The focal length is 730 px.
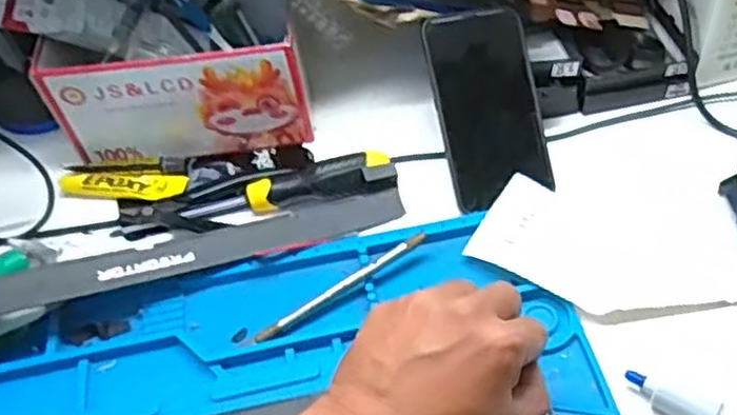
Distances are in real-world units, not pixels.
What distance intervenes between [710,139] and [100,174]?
25.17 inches

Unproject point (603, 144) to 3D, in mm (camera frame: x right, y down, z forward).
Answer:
(273, -74, 820)

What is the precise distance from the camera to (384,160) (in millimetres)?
552

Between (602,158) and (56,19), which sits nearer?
(56,19)

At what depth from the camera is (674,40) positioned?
620mm

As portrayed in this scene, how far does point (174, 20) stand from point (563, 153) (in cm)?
42.8

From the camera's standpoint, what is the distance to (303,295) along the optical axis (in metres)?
0.51

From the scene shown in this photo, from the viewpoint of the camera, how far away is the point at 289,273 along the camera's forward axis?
1.699ft

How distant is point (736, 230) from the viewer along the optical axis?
1.613ft

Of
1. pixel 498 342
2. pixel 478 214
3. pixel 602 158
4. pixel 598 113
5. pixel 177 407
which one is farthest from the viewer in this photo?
pixel 602 158

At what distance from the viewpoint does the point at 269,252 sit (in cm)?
52.5

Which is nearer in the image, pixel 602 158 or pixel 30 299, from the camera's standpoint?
pixel 30 299

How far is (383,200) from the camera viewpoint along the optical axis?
0.55m

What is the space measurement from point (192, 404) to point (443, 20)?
0.32 m

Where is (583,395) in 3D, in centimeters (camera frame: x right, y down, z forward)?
(13.1, 11.4, 42.4)

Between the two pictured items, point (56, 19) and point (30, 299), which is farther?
point (56, 19)

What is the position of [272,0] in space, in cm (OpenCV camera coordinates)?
(-7.2, -16.2, 61.0)

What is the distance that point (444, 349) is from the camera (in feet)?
1.14

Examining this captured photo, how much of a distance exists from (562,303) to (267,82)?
0.888 ft

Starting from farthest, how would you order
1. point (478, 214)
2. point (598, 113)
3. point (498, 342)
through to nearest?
point (598, 113)
point (478, 214)
point (498, 342)

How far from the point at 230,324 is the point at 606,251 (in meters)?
0.26

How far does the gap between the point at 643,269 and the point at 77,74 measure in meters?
0.41

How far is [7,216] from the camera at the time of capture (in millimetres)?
635
